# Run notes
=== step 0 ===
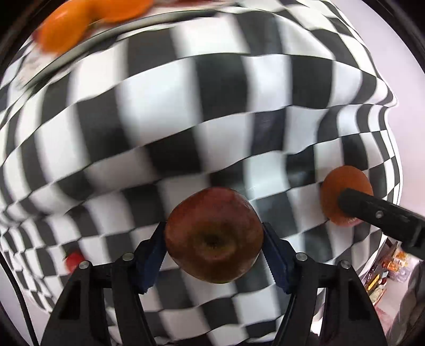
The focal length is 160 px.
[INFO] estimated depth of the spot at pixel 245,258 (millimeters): 90
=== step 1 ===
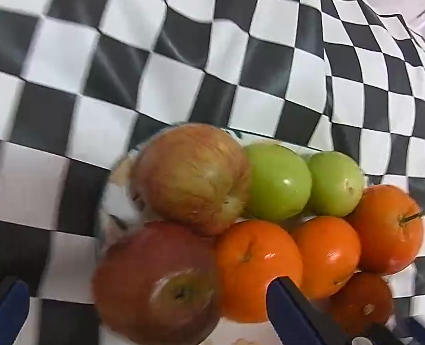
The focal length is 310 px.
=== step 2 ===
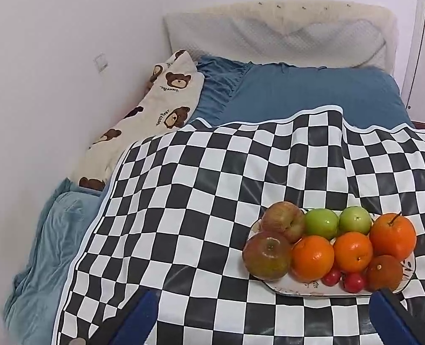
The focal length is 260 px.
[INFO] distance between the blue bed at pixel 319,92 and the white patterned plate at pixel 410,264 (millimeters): 1146
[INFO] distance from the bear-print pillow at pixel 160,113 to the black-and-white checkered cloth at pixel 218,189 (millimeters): 992
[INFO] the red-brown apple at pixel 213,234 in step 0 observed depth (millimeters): 92
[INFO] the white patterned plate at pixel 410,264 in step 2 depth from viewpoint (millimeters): 296
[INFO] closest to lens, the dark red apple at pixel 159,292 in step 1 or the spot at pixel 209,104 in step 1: dark red apple at pixel 159,292 in step 1
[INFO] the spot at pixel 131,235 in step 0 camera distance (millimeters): 148
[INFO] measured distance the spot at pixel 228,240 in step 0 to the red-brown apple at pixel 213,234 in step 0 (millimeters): 9
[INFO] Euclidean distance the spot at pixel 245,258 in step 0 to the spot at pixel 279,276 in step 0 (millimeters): 26
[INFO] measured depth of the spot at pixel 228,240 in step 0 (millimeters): 92
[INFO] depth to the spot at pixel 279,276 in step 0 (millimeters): 70
